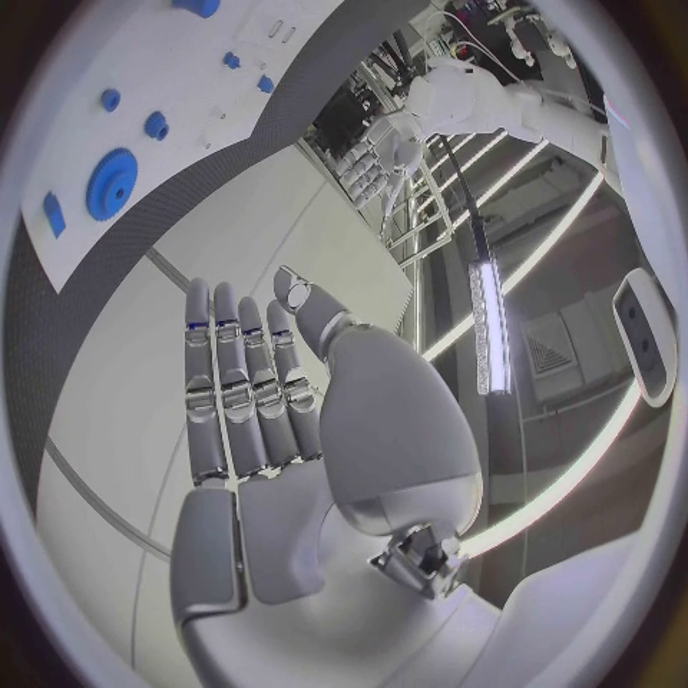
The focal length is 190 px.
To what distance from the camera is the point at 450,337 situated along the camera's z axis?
1485mm

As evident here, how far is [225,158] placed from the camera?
288 millimetres

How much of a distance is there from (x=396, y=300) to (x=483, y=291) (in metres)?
0.828

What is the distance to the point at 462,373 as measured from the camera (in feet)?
7.080

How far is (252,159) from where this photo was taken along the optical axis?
0.406m

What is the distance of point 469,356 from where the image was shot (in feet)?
7.016

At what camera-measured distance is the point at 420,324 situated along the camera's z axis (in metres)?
2.015

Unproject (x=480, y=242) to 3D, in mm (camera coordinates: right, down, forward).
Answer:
(522, -296, 549)

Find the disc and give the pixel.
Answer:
(113, 185)

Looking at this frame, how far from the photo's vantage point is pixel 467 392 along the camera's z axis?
2.047m

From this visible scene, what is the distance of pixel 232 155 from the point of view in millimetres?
304

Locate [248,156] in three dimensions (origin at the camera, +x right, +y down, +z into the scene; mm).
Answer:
(-225, -383, 373)

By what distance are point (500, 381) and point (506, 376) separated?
2.3 centimetres

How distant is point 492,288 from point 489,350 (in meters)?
0.170
